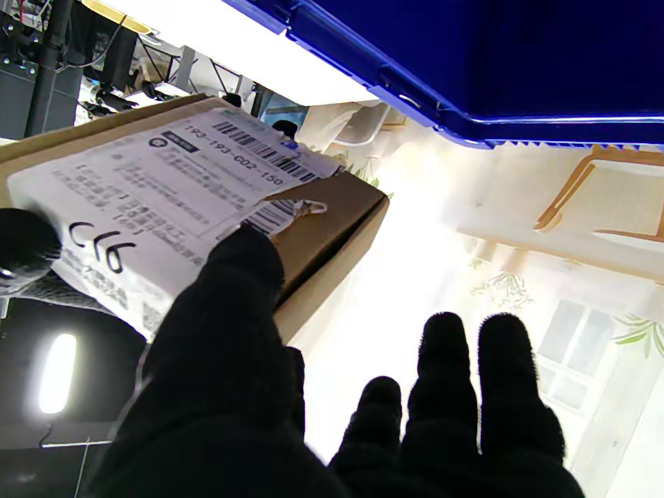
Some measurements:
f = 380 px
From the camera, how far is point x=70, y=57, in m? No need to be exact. 1.10 m
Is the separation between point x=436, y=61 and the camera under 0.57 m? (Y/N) Y
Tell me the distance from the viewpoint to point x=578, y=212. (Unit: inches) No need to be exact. 24 in
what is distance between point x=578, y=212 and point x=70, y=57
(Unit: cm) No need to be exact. 132 cm
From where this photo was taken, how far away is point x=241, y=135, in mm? 176 mm
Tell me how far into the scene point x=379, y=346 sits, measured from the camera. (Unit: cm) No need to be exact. 74 cm
